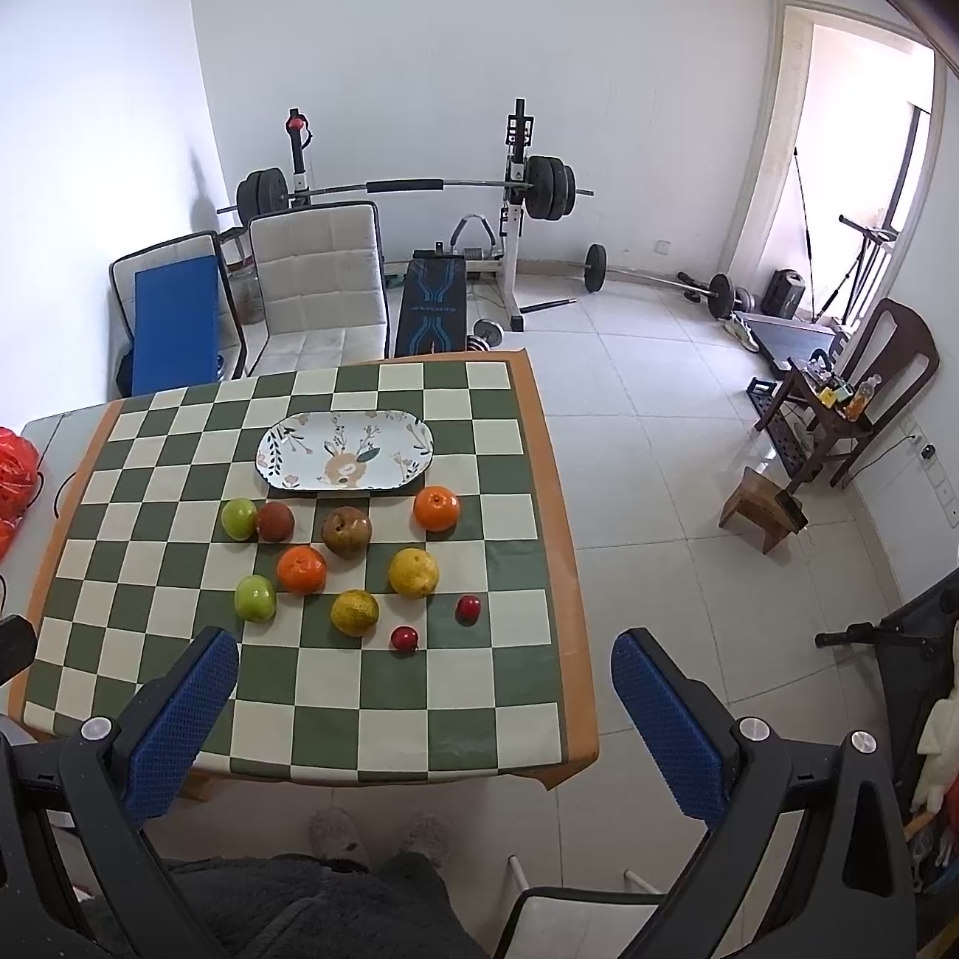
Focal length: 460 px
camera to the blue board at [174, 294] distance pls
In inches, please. 44.1 inches
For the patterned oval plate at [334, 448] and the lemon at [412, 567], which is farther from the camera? The patterned oval plate
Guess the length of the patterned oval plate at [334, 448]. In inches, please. 10.7 inches
